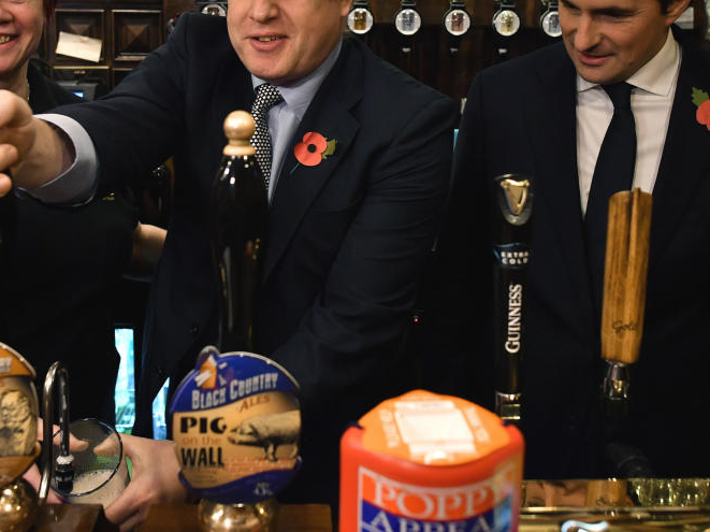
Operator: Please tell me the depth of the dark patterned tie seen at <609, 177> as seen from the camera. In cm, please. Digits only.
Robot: 134.5
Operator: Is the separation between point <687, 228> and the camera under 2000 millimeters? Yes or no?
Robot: yes
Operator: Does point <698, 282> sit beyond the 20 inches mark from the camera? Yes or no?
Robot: yes
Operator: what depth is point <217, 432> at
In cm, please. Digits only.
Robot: 86.5
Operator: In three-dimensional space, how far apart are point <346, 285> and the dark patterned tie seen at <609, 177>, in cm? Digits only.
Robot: 38.1
